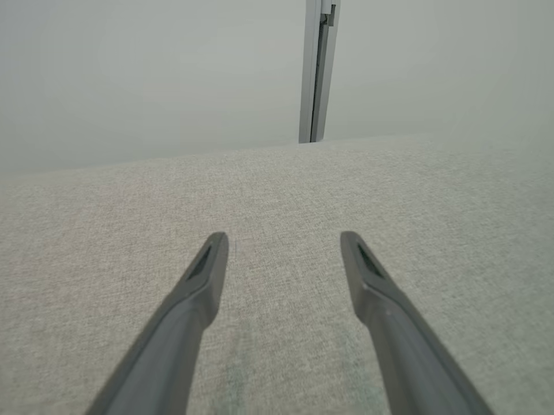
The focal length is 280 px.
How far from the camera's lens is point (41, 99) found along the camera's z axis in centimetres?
44.0

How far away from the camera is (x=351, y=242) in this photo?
93 millimetres

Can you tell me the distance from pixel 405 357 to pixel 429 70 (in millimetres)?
684

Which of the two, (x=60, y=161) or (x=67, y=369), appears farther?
(x=60, y=161)

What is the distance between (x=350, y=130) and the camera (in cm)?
63.3

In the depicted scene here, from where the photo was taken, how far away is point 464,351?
0.418ft

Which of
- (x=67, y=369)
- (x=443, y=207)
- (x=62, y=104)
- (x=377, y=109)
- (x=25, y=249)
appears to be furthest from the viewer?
(x=377, y=109)

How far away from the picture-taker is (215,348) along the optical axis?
0.13m

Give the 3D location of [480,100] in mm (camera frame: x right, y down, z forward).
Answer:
(501, -263, 661)

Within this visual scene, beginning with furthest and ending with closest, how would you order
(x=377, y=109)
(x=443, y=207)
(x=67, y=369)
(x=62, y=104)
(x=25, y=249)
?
(x=377, y=109), (x=62, y=104), (x=443, y=207), (x=25, y=249), (x=67, y=369)

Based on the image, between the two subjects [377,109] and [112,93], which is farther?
[377,109]

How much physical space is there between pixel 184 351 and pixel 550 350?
0.17 m

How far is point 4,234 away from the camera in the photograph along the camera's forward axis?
7.81 inches

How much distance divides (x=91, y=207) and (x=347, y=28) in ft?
1.65

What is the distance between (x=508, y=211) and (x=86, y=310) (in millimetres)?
295

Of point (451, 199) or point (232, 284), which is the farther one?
point (451, 199)

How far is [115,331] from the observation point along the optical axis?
0.452 ft

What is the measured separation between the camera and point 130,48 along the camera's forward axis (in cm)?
43.3

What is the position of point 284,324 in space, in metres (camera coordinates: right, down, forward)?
(0.004, 0.057, 0.139)

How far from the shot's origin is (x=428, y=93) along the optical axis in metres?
0.62

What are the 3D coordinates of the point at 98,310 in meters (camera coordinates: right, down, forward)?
(-0.090, 0.053, 0.147)

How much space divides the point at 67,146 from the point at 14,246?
38.0 cm

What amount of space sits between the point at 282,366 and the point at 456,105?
0.75 meters
